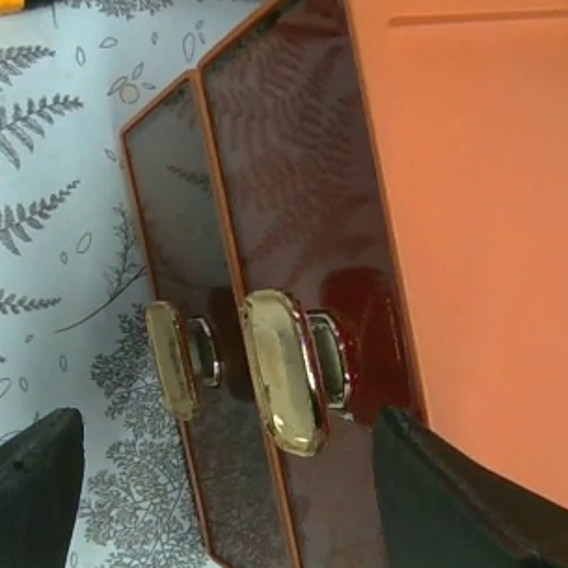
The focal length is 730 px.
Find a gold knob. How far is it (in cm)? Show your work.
Pixel: (300, 378)
Edge pixels: (285, 295), (314, 452)
Apparent size = √((314 - 285)² + (452 - 295)²) = 160 px
Physical size ≈ 3.7 cm
Depth = focal length · physical size / apparent size = 730 · 3.7 / 160 = 16.9 cm
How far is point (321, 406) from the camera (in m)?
0.163
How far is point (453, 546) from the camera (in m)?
0.095
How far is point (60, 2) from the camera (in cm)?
26.0
